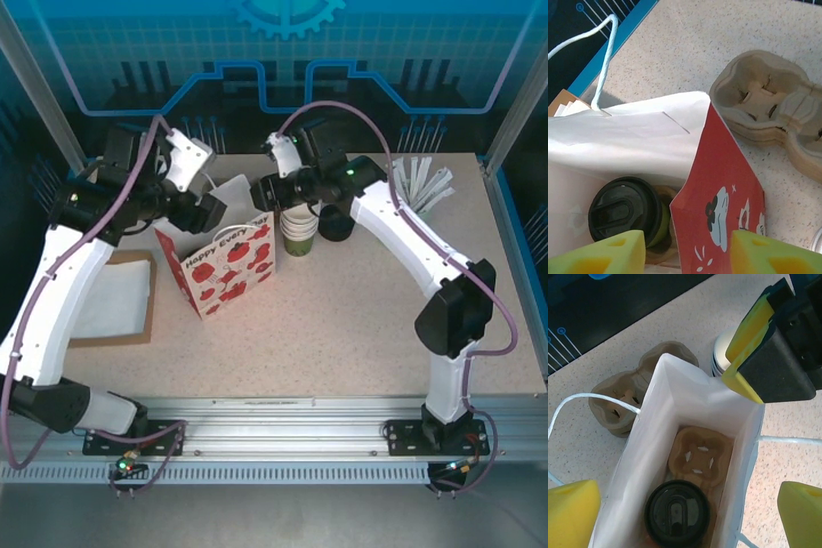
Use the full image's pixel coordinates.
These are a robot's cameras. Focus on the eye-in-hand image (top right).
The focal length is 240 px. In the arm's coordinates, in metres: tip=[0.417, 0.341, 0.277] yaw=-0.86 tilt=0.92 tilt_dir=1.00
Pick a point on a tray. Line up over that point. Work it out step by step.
Tray: pixel (801, 118)
Going straight down, the gripper lands at: (700, 243)
Error right in the image ≈ 0.072 m
Error up in the image ≈ 0.132 m
Image right, in the arm's axes = (cos(yaw), sin(yaw)) = (cos(-0.86), sin(-0.86)) = (0.652, -0.758)
Image up, in the arm's axes = (-sin(yaw), cos(yaw)) = (0.758, 0.652)
Move = error right × image right + error up × image up = 0.072 × (0.652, -0.758) + 0.132 × (0.758, 0.652) = (0.147, 0.031) m
New position = tip + move = (0.417, 0.341) + (0.147, 0.031) = (0.564, 0.372) m
Length of the move = √(0.147² + 0.031²) = 0.150 m
Lined up before the move (within 0.02 m)? 0.150 ≥ 0.02, so no
